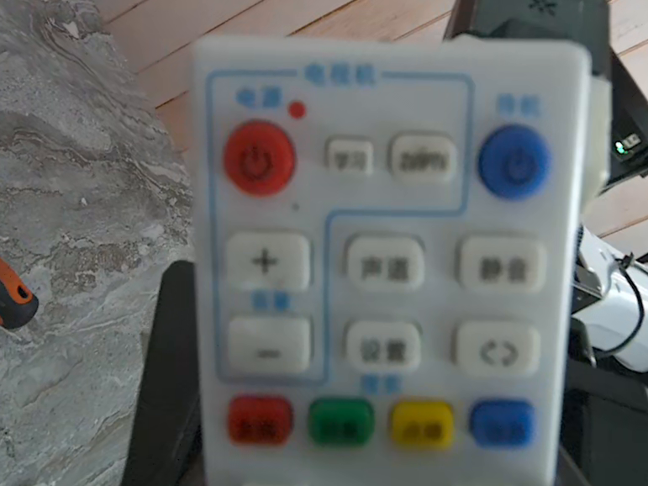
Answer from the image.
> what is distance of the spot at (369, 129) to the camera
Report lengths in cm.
About 6.6 cm
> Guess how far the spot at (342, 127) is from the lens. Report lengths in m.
About 0.066 m
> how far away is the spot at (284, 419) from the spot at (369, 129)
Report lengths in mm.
About 36 mm
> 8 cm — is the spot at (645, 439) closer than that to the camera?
No
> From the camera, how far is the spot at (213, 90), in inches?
About 2.6 in
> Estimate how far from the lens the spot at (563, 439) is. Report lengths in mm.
About 148 mm
